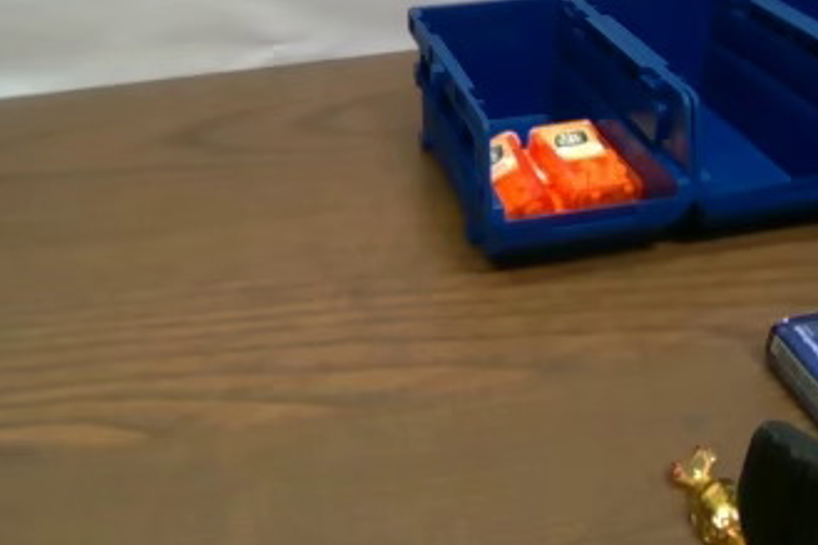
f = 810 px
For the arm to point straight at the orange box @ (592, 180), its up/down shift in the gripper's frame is 10.8 cm down.
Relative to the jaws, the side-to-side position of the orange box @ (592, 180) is 10.8 cm right.
